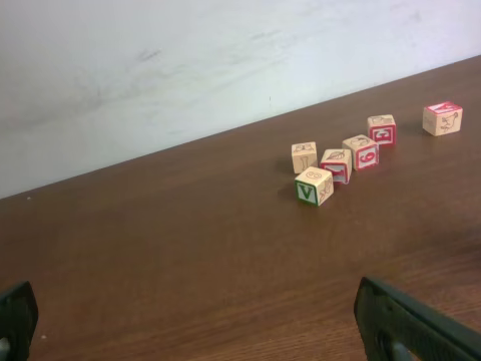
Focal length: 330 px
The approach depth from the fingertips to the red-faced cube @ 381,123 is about 34 centimeters.
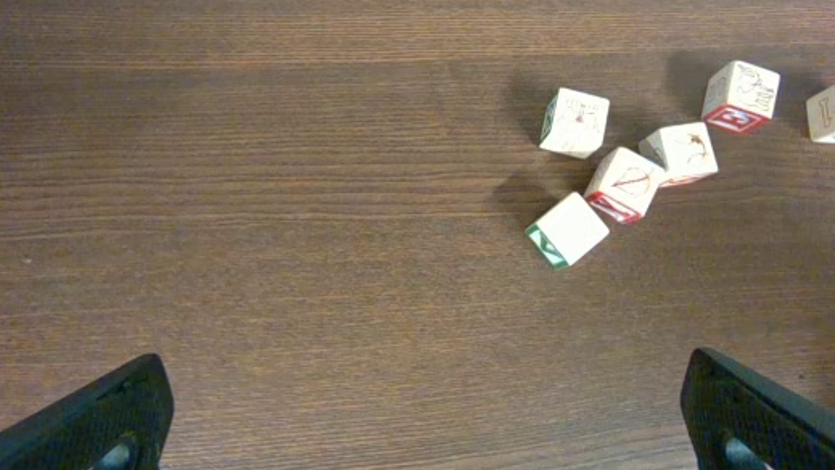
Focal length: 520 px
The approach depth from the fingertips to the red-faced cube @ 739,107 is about 23 centimeters.
